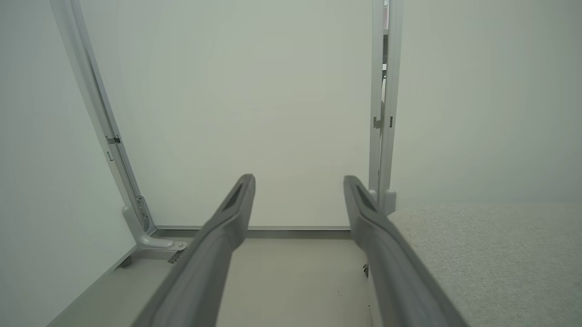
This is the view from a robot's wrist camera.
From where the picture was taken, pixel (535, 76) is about 61.8 cm away.
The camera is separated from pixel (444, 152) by 73.2 cm.
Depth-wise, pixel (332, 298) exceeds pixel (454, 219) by 25.4 cm.
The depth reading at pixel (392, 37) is 64.8 cm.
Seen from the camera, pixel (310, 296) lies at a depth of 69.1 cm.
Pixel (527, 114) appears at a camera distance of 65.5 cm.
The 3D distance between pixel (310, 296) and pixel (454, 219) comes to 48.1 cm.
